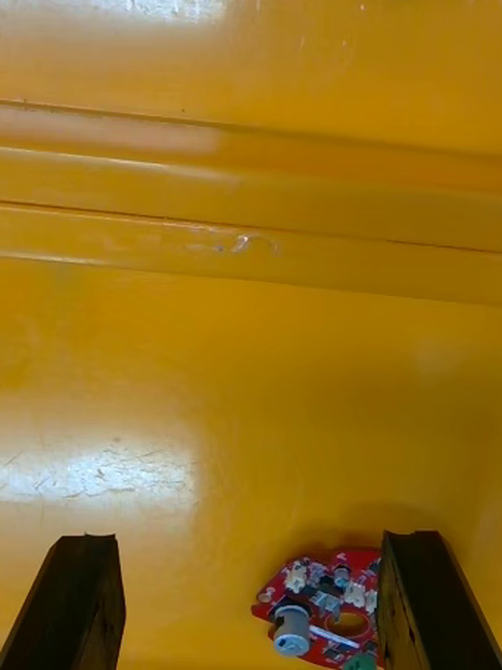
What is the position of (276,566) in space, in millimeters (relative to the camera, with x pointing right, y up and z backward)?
(12, -107, -280)

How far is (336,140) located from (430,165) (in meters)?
0.034

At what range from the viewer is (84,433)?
0.820ft

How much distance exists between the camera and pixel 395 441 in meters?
0.251

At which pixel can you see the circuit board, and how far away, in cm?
(318, 605), 27.3 cm

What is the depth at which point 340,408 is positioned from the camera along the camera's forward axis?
245mm

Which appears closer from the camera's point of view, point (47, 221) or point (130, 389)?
point (47, 221)

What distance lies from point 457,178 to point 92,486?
7.73 inches

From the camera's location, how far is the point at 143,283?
222 millimetres

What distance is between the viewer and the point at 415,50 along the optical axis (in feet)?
0.613

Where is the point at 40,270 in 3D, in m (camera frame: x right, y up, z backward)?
(-0.081, 0.025, -0.220)

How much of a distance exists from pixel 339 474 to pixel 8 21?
0.218m

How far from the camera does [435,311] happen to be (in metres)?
0.227

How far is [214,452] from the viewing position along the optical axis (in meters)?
0.254

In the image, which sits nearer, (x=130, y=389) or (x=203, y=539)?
(x=130, y=389)

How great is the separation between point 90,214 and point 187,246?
0.027 m

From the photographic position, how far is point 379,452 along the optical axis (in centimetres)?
25.4
